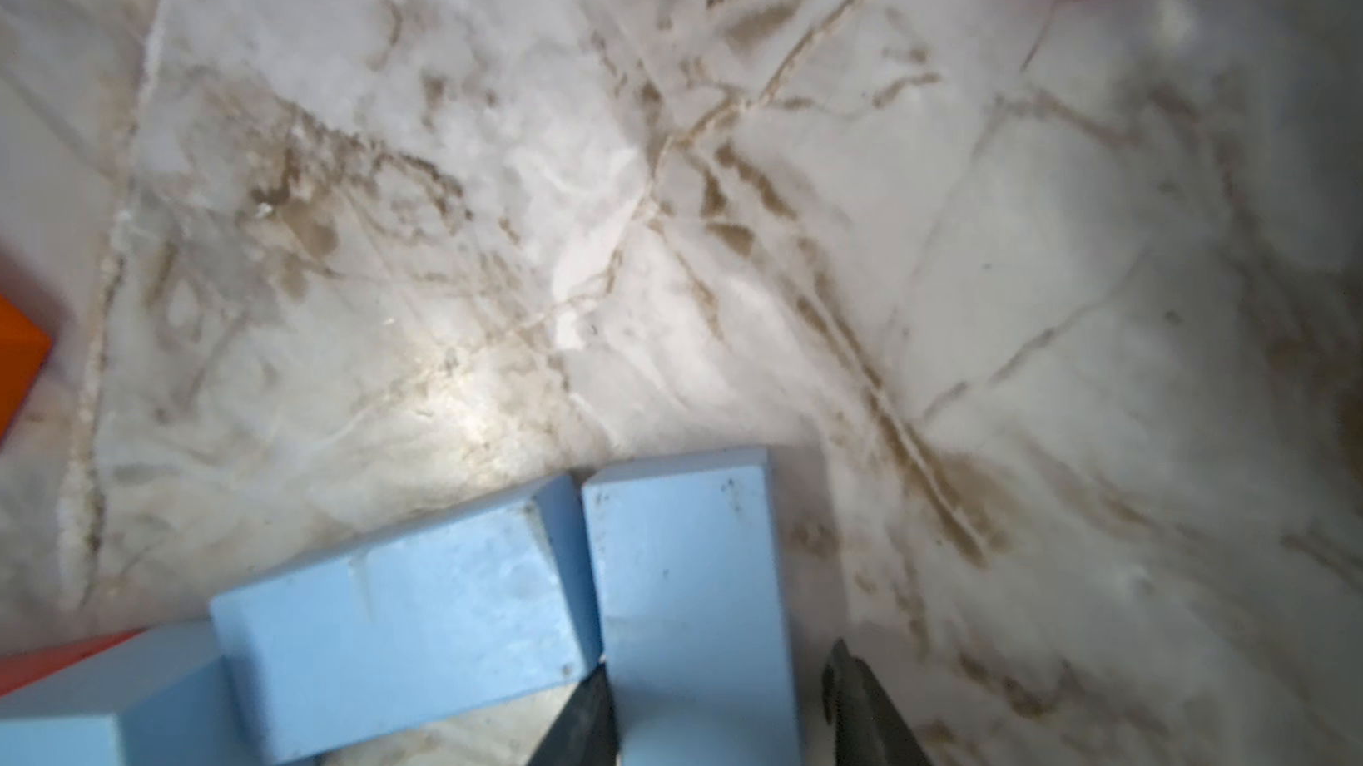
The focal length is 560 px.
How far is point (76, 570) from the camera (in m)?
0.112
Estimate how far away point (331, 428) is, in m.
0.104
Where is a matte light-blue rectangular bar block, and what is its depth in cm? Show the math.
Position in the image: (681, 516)
Edge pixels: (610, 681), (789, 659)
Size in the image = √((789 - 610)² + (681 - 659)²) = 180 px
Actual size ≈ 2.7 cm
Distance = focal length · actual size / size in the image = 560 · 2.7 / 180 = 8.4 cm
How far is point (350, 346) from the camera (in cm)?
10.3
